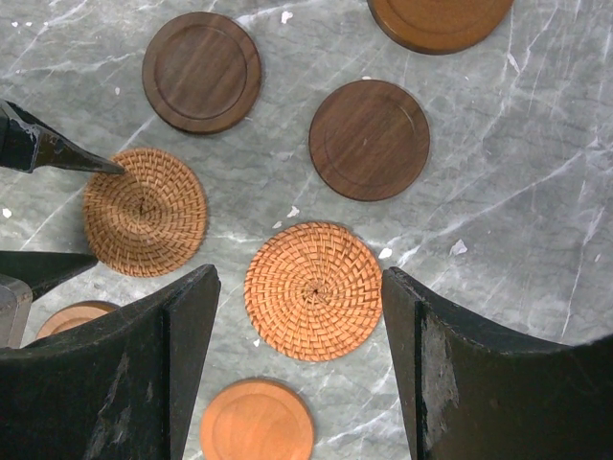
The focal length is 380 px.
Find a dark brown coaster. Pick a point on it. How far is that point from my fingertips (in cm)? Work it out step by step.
Where the fingertips would meet: pixel (305, 269), depth ≈ 14.9 cm
Dark brown coaster: pixel (201, 66), depth ≈ 28.0 cm
Forward = object depth - fingertip depth = 28.0 - 14.9 = 13.1 cm
Right of the fingertips ≈ -8.1 cm
Down from the fingertips ≈ -13.7 cm
Straight-line distance = sqrt(forward^2 + right^2 + down^2) = sqrt(13.1^2 + (-8.1)^2 + (-13.7)^2) = 20.6 cm
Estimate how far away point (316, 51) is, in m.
0.28
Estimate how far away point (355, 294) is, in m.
0.29
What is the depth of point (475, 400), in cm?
6.3
